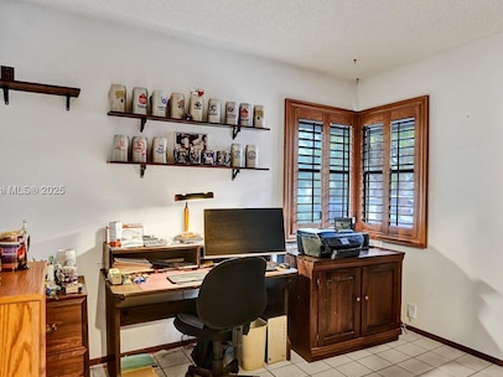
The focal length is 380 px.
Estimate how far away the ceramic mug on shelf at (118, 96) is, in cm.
298.6
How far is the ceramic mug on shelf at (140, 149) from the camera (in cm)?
308.0
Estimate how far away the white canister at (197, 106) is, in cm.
333.0
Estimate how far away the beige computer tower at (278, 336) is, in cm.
312.3
